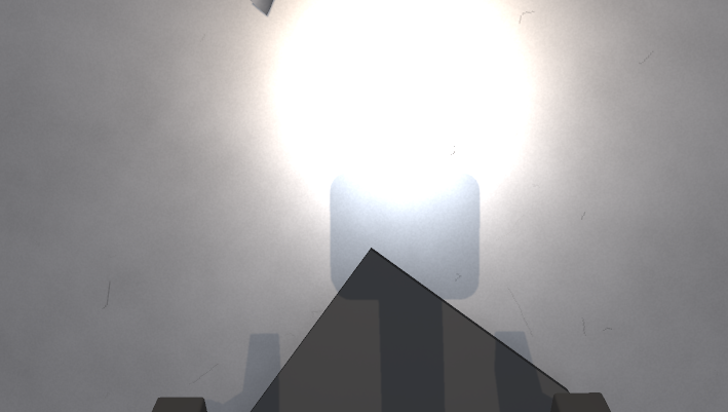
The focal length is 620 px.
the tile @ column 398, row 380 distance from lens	21.0 cm
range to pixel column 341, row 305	20.8 cm
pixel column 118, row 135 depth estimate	21.0 cm
